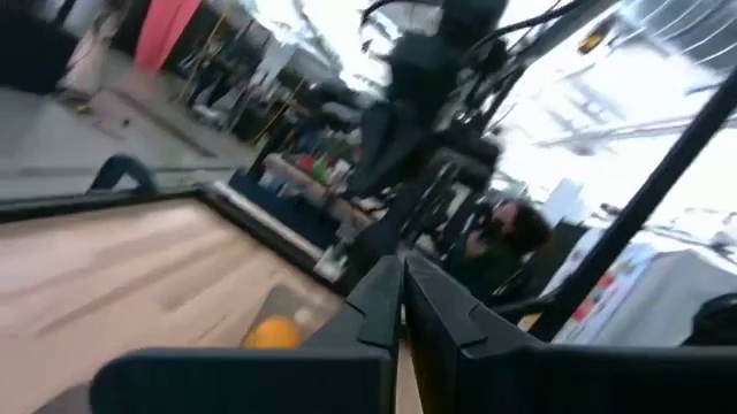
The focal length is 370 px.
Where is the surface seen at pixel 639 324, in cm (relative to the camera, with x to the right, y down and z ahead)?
(192.2, 82.0, 263.8)

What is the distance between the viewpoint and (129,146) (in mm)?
3214

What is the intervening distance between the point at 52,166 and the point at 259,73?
11.018ft

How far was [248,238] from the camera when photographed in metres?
0.730

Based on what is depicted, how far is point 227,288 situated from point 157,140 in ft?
12.630

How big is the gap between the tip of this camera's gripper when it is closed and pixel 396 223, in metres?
0.596

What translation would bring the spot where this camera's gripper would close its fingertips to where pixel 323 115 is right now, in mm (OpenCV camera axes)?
(-58, -113, 261)

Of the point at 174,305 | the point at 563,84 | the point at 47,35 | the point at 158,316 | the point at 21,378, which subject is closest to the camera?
the point at 21,378

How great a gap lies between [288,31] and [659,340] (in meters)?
5.199

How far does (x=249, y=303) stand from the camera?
21.04 inches

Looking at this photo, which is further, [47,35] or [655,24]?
[47,35]

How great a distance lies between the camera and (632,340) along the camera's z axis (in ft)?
8.587

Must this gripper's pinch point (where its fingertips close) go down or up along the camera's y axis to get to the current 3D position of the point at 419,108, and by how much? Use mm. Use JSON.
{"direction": "up", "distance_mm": 109}

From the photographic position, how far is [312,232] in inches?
69.06

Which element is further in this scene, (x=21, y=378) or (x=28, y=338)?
(x=28, y=338)

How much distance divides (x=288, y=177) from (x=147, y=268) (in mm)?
1354

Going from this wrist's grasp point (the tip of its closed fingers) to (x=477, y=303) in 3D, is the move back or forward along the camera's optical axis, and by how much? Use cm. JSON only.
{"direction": "back", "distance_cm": 3.4}

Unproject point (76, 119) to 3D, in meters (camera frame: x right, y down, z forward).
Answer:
(-2.479, -0.770, 3.109)

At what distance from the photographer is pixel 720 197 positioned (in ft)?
11.795

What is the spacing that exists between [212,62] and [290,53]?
1.116 meters

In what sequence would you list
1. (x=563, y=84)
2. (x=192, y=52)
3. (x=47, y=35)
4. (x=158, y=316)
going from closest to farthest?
(x=158, y=316), (x=47, y=35), (x=563, y=84), (x=192, y=52)

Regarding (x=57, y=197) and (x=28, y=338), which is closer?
(x=28, y=338)

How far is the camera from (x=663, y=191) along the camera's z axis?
68.1cm

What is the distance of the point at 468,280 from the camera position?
2.141 metres

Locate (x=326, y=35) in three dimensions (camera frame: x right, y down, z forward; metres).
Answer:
(-0.603, -2.386, 5.053)

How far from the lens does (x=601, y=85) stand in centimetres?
400.3

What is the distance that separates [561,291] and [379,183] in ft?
1.908
